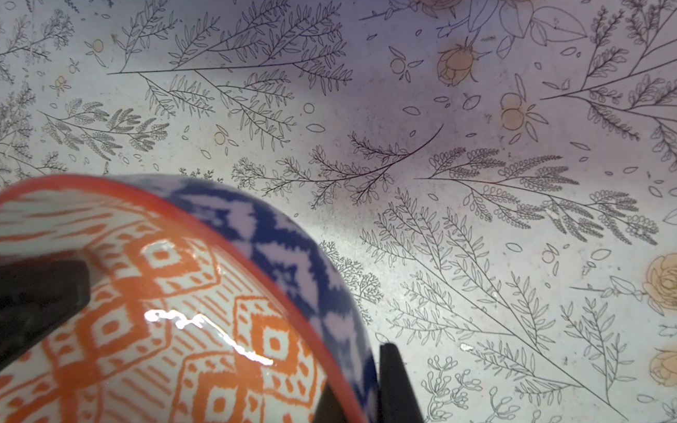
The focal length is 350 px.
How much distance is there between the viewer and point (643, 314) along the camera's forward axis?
6.45 inches

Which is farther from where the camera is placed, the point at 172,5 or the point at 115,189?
the point at 172,5

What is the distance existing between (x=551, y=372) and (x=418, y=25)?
0.183 m

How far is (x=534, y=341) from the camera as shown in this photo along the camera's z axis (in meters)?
0.184

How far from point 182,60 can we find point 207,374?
0.172 m

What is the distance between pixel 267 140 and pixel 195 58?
67 mm

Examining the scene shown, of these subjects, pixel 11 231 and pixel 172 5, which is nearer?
pixel 11 231

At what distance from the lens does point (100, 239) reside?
4.40 inches

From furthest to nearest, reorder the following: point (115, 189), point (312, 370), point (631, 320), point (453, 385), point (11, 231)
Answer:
point (453, 385) → point (631, 320) → point (312, 370) → point (11, 231) → point (115, 189)

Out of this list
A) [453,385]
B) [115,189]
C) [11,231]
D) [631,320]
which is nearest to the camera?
[115,189]

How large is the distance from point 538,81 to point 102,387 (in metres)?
0.210

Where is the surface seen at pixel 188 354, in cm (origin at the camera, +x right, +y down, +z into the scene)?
(-5.4, 4.8, 14.0)

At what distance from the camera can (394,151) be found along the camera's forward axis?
18.7 centimetres

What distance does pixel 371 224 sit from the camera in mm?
200

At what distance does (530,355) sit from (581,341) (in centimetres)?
2.6

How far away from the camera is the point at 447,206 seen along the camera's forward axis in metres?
0.184

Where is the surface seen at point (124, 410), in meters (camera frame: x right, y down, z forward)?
(-0.071, 0.062, 0.133)

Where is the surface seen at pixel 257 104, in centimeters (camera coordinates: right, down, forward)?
(-4.8, -6.1, 20.9)

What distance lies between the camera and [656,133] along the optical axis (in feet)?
0.478

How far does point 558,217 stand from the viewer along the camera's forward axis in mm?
167

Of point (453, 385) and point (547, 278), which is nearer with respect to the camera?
point (547, 278)

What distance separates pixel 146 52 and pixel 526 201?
0.244 metres

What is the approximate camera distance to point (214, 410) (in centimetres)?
13.9
